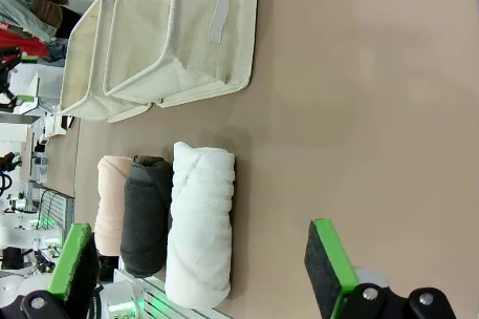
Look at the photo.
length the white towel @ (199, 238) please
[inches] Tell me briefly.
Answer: The length of the white towel @ (199, 238) is about 8.1 in.
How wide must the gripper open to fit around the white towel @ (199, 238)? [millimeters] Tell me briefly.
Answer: The true width of the white towel @ (199, 238) is 74 mm.
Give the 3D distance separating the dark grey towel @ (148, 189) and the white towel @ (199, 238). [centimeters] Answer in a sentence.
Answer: The distance of the dark grey towel @ (148, 189) from the white towel @ (199, 238) is about 18.3 cm.
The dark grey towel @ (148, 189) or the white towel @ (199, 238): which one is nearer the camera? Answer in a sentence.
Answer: Comparing the dark grey towel @ (148, 189) and the white towel @ (199, 238), the smaller distance from the camera belongs to the white towel.
